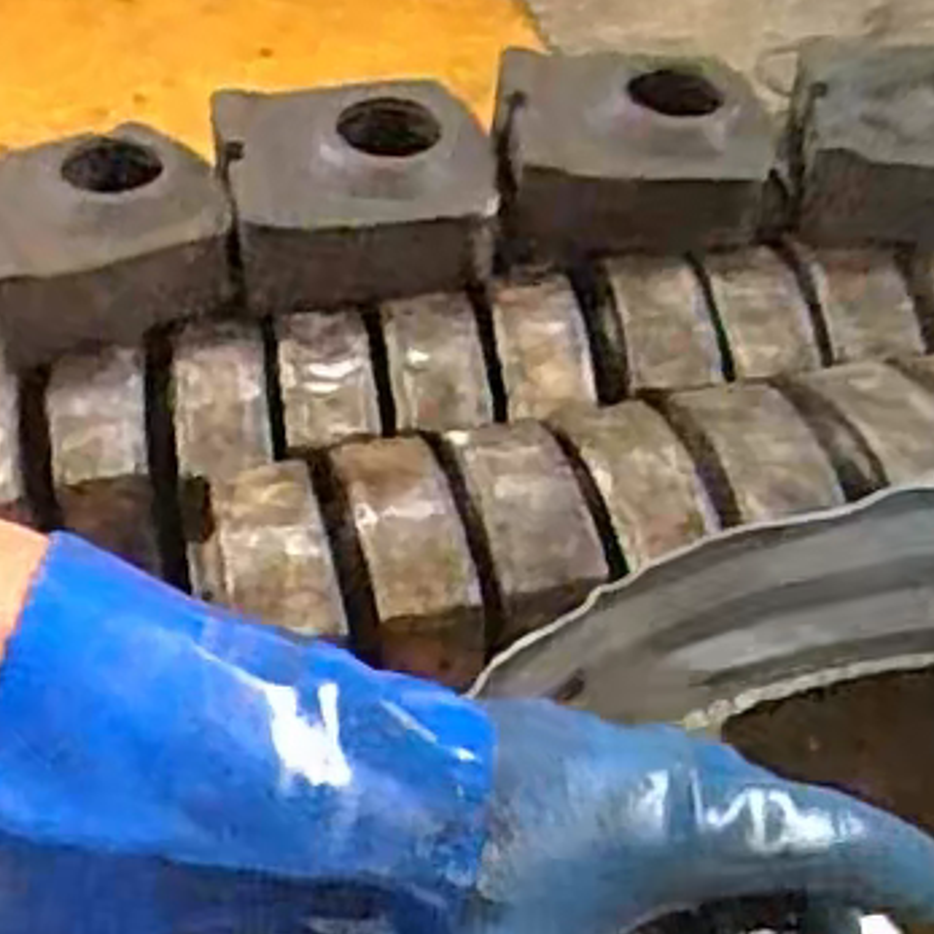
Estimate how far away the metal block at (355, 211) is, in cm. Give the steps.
Edges: (228, 193), (498, 193)
Real size ≈ 19.0 cm
Apparent size = 498 - 228 = 270 px
Focal length ≈ 1530 px
Distance from the camera = focal length * real size / apparent size = 1530 * 19.0 / 270 = 107.7 cm
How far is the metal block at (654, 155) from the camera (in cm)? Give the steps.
Edges: (496, 152), (778, 152)
Real size ≈ 20.1 cm
Apparent size = 778 - 496 = 282 px
Distance from the camera = focal length * real size / apparent size = 1530 * 20.1 / 282 = 109.1 cm
